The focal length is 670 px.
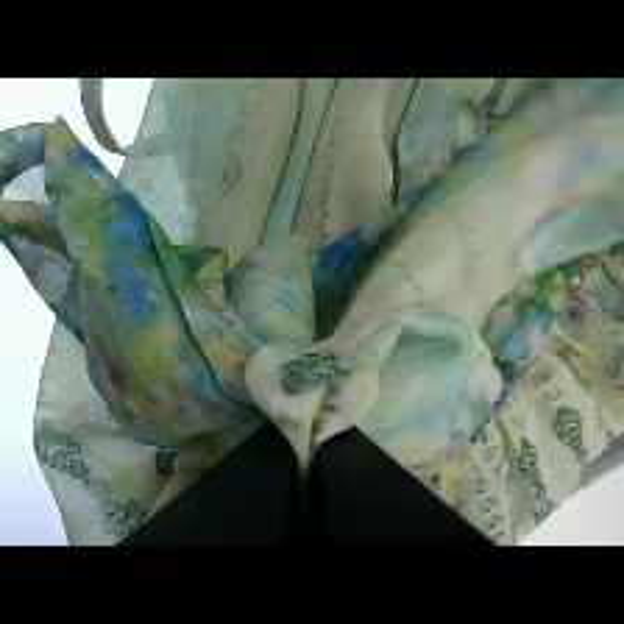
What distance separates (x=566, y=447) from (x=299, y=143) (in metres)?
0.21

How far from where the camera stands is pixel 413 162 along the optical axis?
310 mm

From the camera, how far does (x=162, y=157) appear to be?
0.898 ft

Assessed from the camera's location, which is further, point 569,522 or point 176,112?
point 569,522

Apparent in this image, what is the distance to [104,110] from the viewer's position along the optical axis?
26.7cm

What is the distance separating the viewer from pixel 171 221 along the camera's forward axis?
27.8 cm

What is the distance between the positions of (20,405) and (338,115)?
18.3cm

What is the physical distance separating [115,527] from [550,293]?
23.5 cm

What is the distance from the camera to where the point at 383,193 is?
298 millimetres

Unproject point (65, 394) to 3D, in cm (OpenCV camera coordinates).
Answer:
(-9.2, 2.9, 27.1)

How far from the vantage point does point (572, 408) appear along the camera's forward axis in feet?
1.15

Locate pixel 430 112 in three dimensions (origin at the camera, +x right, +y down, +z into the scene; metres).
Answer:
(0.064, -0.097, 0.309)

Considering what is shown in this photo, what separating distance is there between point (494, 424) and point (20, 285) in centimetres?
23.5

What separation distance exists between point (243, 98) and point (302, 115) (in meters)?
0.03

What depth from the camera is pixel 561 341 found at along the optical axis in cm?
35.0

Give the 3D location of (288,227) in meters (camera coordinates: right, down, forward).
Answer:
(-0.001, -0.042, 0.291)

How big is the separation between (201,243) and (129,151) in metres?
0.05

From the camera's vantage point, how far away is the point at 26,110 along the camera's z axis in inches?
10.29

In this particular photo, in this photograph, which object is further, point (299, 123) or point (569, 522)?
point (569, 522)

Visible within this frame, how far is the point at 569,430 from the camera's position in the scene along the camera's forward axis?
1.159ft
